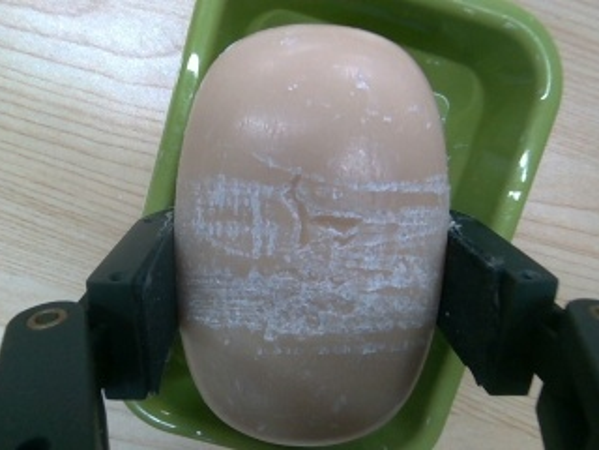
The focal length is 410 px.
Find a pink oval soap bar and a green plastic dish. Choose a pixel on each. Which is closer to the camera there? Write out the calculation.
Pink oval soap bar: pixel (311, 184), depth ≈ 7.3 cm
Green plastic dish: pixel (480, 47), depth ≈ 11.1 cm
Compare the depths: 7.3 < 11.1
Closer to the camera: pink oval soap bar
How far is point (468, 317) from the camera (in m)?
0.081
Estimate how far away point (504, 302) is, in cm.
7.2
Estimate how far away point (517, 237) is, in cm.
14.0
